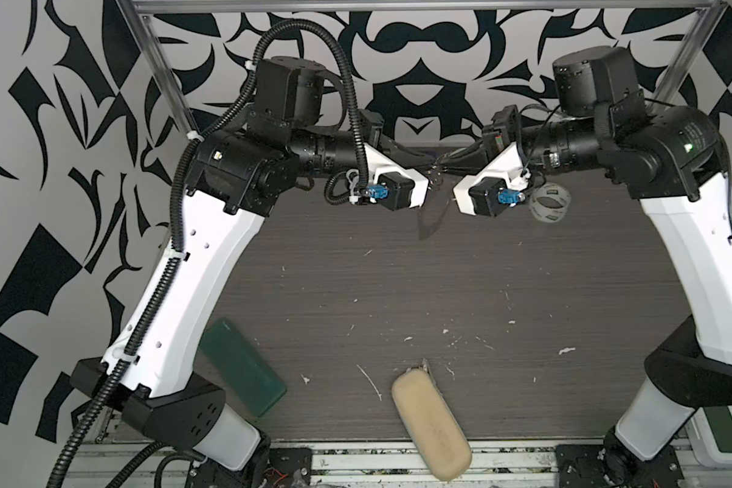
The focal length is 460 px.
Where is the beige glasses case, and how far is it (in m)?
(431, 423), 0.766 m
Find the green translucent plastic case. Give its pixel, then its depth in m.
(244, 366), 0.853 m
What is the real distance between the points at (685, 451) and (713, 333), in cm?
49.6
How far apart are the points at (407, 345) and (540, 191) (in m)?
0.478
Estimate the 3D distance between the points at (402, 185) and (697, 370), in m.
0.345
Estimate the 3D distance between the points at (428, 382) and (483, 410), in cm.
11.0
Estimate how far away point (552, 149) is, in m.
0.479
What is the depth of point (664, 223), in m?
0.426
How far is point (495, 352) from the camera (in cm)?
89.0
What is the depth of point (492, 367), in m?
0.871
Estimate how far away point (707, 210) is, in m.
0.400
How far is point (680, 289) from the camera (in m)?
0.455
